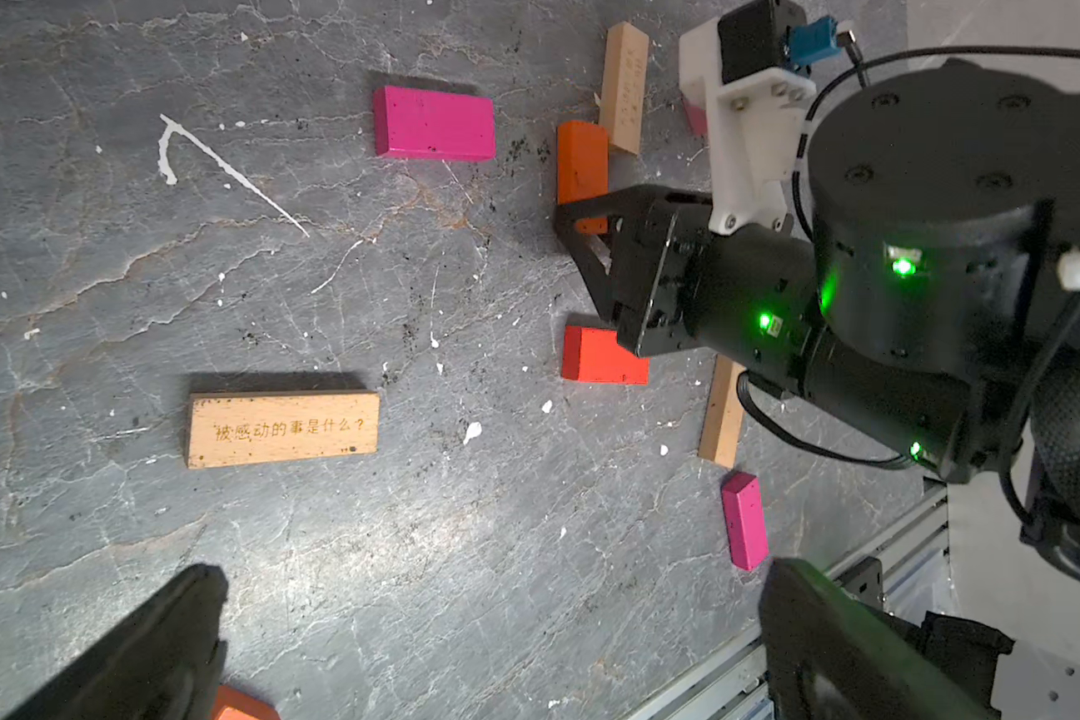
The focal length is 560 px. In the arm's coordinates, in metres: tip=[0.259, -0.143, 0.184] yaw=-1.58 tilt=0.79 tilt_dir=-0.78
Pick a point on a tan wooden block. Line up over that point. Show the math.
Tan wooden block: at (261, 425)
Spot straight below the gripper: (269, 443)
Gap right in the image ≈ -0.003 m
Gap up in the image ≈ 0.007 m
Image right, in the arm's axes = (cos(yaw), sin(yaw)) = (cos(-1.58), sin(-1.58)) = (-0.009, -1.000)
Image up, in the arm's axes = (-sin(yaw), cos(yaw)) = (1.000, -0.009)
Move = gap right × image right + gap up × image up = -0.003 × (-0.009, -1.000) + 0.007 × (1.000, -0.009) = (0.007, 0.003) m
Goal = tip + move = (0.259, -0.143) + (0.007, 0.003) = (0.266, -0.140) m
Distance to move = √(0.007² + 0.003²) = 0.008 m
Lined up to begin with (within 0.02 m)? 0.008 < 0.02, so yes
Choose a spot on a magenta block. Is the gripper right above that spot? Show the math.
Magenta block: at (428, 124)
Spot straight below the gripper: (269, 443)
Gap right in the image ≈ 0.068 m
Gap up in the image ≈ 0.134 m
Image right, in the arm's axes = (cos(yaw), sin(yaw)) = (cos(-1.58), sin(-1.58)) = (-0.009, -1.000)
Image up, in the arm's axes = (-sin(yaw), cos(yaw)) = (1.000, -0.009)
Move = gap right × image right + gap up × image up = 0.068 × (-0.009, -1.000) + 0.134 × (1.000, -0.009) = (0.133, -0.069) m
Goal = tip + move = (0.259, -0.143) + (0.133, -0.069) = (0.392, -0.212) m
Distance to move = √(0.133² + (-0.069)²) = 0.150 m
Lined up (within 0.02 m)? 0.150 ≥ 0.02, so no
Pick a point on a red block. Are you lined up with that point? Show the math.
Red block: at (594, 356)
Spot straight below the gripper: (269, 443)
Gap right in the image ≈ 0.180 m
Gap up in the image ≈ 0.027 m
Image right, in the arm's axes = (cos(yaw), sin(yaw)) = (cos(-1.58), sin(-1.58)) = (-0.009, -1.000)
Image up, in the arm's axes = (-sin(yaw), cos(yaw)) = (1.000, -0.009)
Move = gap right × image right + gap up × image up = 0.180 × (-0.009, -1.000) + 0.027 × (1.000, -0.009) = (0.025, -0.180) m
Goal = tip + move = (0.259, -0.143) + (0.025, -0.180) = (0.284, -0.323) m
Distance to move = √(0.025² + (-0.180)²) = 0.182 m
Lined up (within 0.02 m)? 0.182 ≥ 0.02, so no
